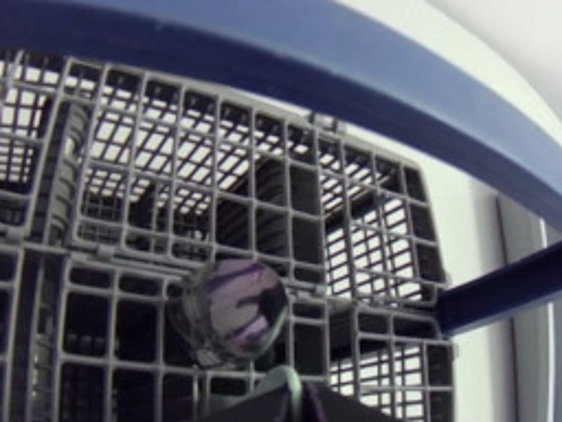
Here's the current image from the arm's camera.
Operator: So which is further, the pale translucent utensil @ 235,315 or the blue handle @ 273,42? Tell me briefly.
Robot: The pale translucent utensil is further.
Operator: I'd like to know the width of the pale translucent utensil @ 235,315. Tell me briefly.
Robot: It measures about 3.0 centimeters.
